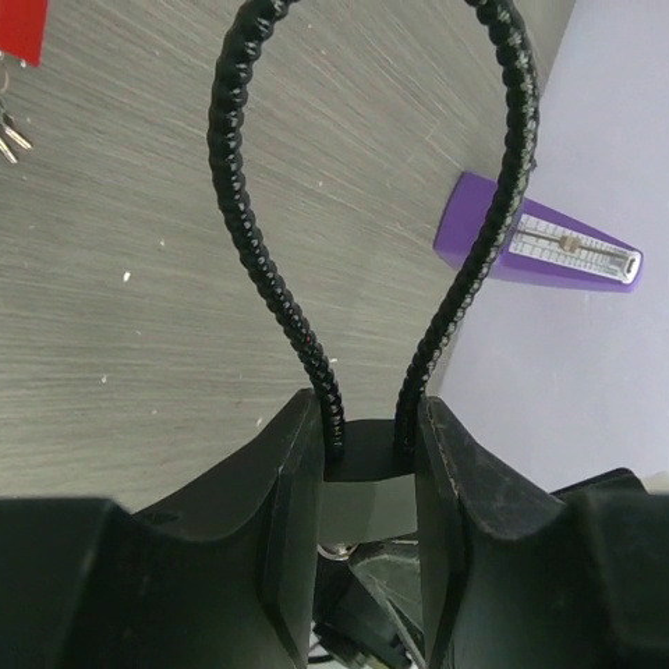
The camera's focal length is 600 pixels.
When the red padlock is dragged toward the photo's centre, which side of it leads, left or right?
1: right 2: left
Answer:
1
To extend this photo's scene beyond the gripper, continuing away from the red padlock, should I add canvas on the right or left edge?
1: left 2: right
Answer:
2
